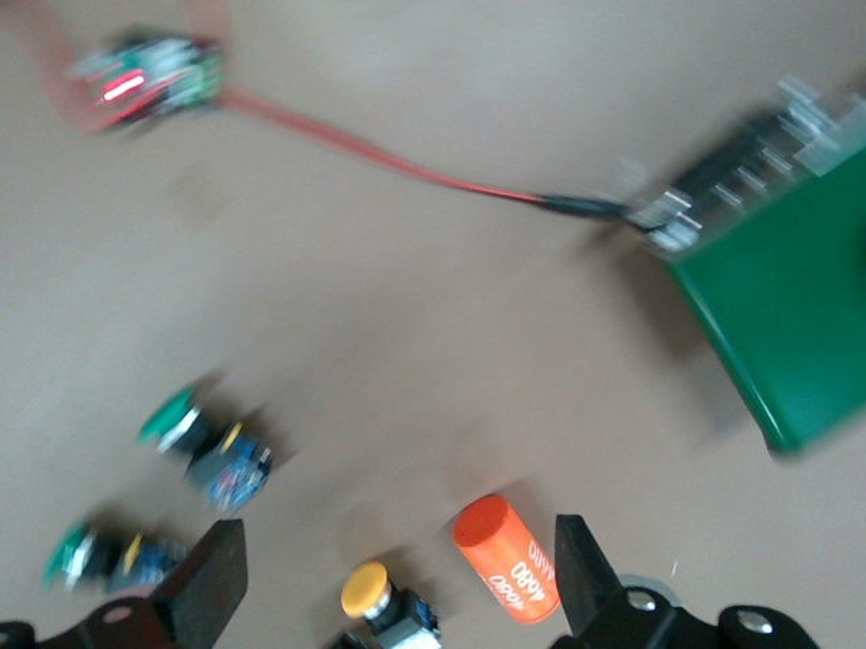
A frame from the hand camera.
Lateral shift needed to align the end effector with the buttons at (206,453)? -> left by 13.3 centimeters
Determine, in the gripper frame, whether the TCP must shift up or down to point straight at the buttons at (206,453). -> down
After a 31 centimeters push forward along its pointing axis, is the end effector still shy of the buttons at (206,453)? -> no
